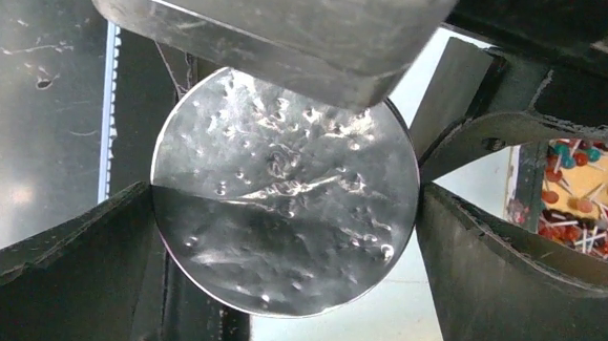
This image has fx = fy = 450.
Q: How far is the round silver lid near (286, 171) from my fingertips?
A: Approx. 1.3 centimeters
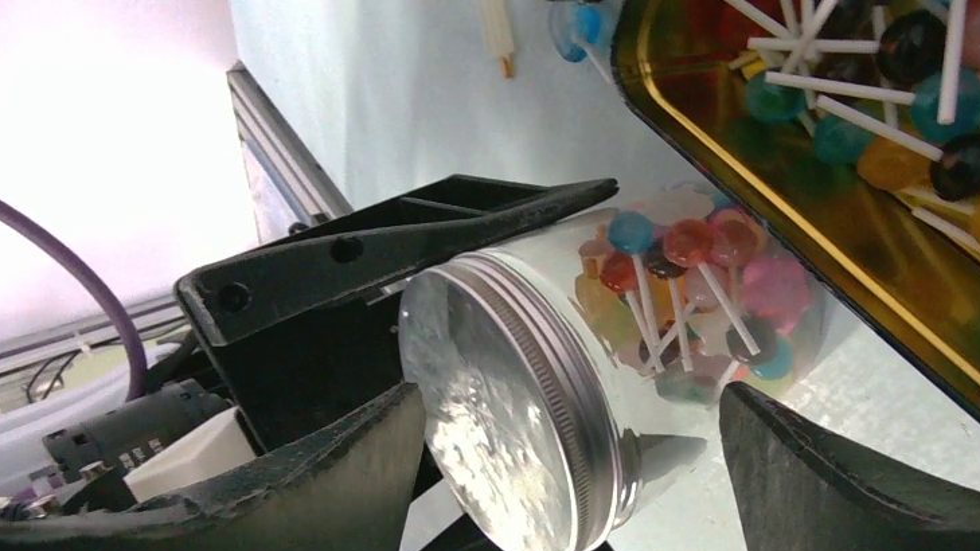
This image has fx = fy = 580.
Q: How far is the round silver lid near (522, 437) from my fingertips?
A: Approx. 2.2 centimeters
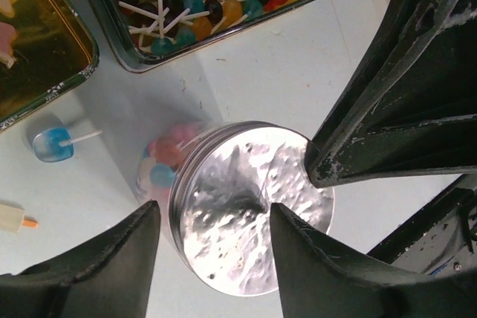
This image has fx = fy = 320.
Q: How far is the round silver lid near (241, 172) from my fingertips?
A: Approx. 2.2 centimeters
